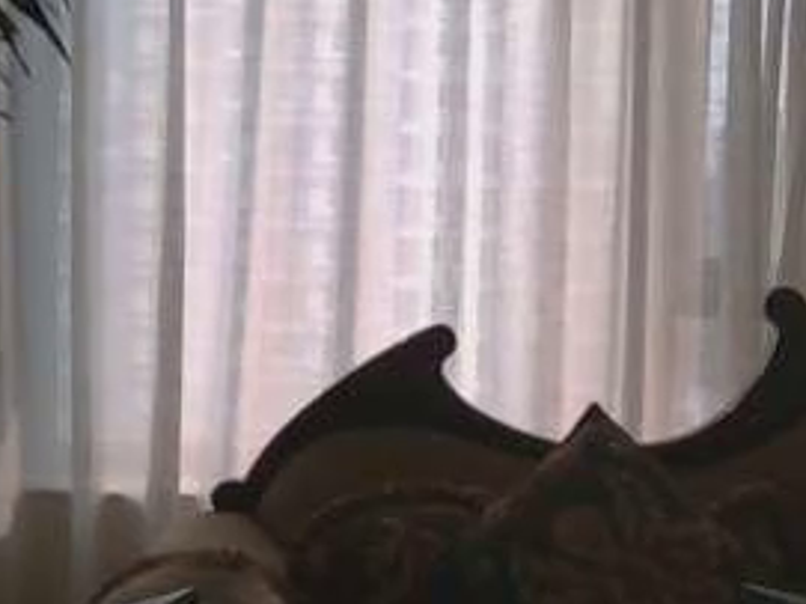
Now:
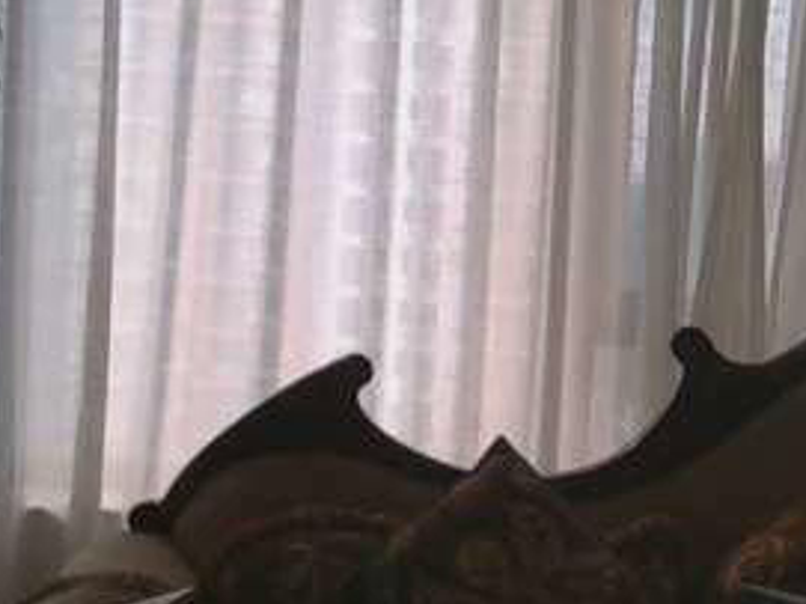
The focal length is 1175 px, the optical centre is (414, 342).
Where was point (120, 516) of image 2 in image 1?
[200, 498]
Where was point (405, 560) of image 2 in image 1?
[501, 532]
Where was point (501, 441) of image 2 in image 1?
[594, 410]
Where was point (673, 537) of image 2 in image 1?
[775, 505]
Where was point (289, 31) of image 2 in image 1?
[356, 2]
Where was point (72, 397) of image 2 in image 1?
[148, 381]
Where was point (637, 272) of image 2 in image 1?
[720, 238]
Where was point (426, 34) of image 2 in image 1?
[496, 0]
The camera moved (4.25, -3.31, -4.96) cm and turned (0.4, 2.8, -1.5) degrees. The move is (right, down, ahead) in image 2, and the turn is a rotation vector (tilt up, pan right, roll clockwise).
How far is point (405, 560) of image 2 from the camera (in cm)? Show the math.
Same point in image 1: (501, 532)
Lens distortion: small
Corrected for the turn = (501, 532) rotated by (-0.4, -2.8, 1.5) degrees = (438, 541)
Shift in x = 438 - 405 = 33 px
Pixels from centre = 438 - 414 = 24 px
Depth = (focal length × move right - pixels from centre × move ahead) / shift = (1175 × 4.25 - 24 × (-4.96)) / 33 = (4993.75 - (-119.04)) / 33 = 5112.79 / 33 = 154.9 cm
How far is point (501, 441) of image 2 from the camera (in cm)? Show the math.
Same point in image 1: (594, 410)
Lens distortion: small
Corrected for the turn = (594, 410) rotated by (-0.4, -2.8, 1.5) degrees = (534, 422)
Shift in x = 534 - 501 = 33 px
Pixels from centre = 534 - 414 = 120 px
Depth = (focal length × move right - pixels from centre × move ahead) / shift = (1175 × 4.25 - 120 × (-4.96)) / 33 = (4993.75 - (-595.2)) / 33 = 5588.95 / 33 = 169.4 cm
